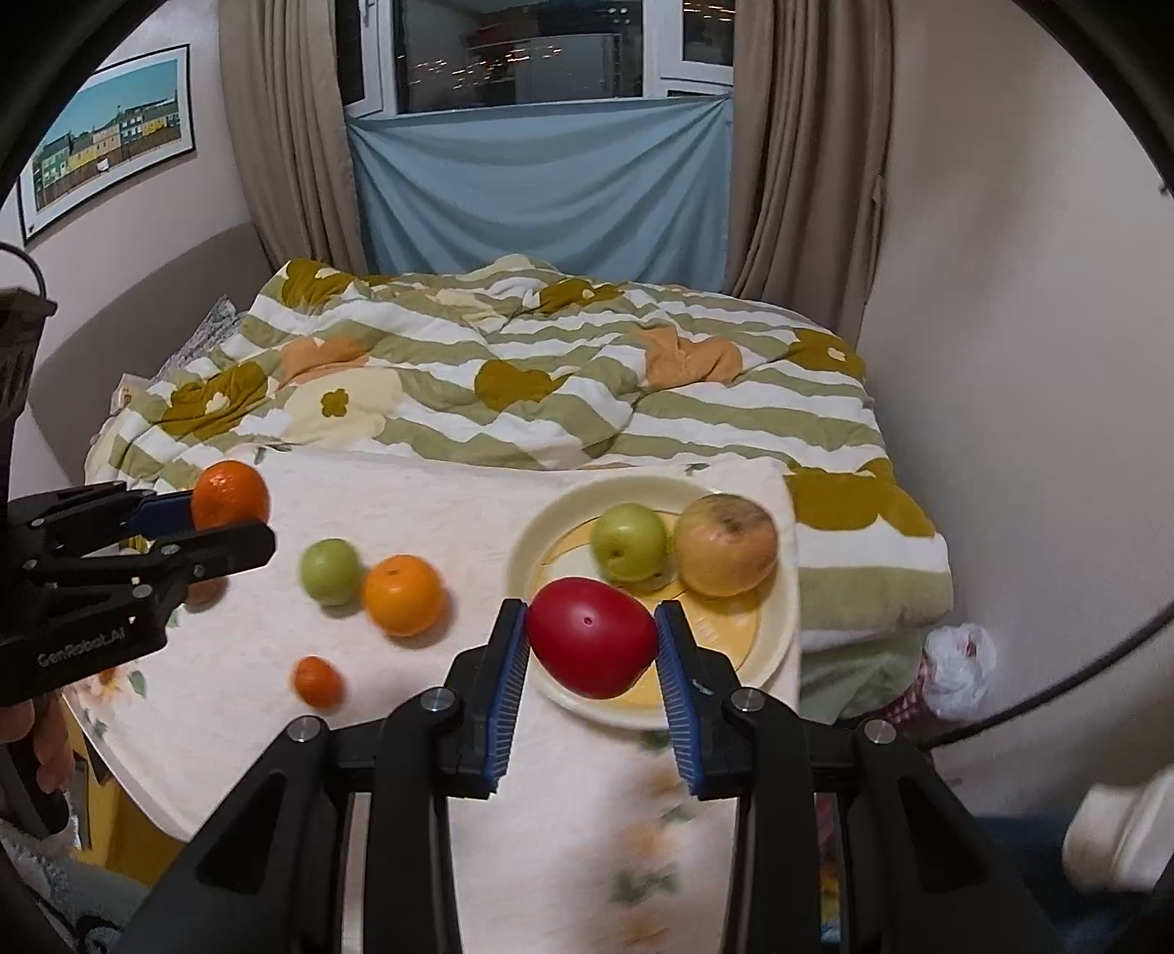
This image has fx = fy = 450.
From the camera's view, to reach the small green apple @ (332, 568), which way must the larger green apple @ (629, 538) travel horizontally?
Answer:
left
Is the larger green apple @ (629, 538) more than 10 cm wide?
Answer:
no
